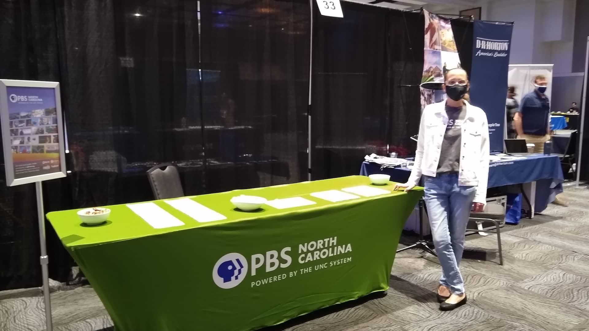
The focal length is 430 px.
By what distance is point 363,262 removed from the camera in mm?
2561

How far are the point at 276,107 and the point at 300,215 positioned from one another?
1729 millimetres

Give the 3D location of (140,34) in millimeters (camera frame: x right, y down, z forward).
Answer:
(-1098, -938, 3039)

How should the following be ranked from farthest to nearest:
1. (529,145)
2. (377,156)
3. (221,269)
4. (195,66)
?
(529,145) → (377,156) → (195,66) → (221,269)

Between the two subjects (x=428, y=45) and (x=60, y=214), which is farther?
(x=428, y=45)

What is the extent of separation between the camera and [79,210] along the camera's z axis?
2.04 meters

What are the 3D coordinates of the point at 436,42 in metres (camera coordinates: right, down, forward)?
(1.52, -1.32, 4.57)

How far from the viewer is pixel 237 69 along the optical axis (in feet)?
11.3

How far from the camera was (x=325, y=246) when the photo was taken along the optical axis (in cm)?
233

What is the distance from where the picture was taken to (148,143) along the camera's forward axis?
10.3 feet

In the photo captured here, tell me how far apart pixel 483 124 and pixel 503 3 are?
775 centimetres

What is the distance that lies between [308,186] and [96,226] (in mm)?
1335

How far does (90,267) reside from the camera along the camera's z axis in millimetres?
1652

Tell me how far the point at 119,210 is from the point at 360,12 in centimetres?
301

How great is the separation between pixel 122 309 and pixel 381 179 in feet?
5.65

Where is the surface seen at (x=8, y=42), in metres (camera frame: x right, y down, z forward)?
(-1.81, -0.78, 2.70)

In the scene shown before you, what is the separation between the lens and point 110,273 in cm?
170

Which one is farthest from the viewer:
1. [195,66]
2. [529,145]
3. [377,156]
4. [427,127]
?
[529,145]

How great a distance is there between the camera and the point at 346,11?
400 cm

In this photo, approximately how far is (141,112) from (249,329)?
176 centimetres

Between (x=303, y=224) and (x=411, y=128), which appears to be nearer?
(x=303, y=224)

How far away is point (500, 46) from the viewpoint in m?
5.04

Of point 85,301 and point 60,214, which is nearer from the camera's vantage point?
point 60,214
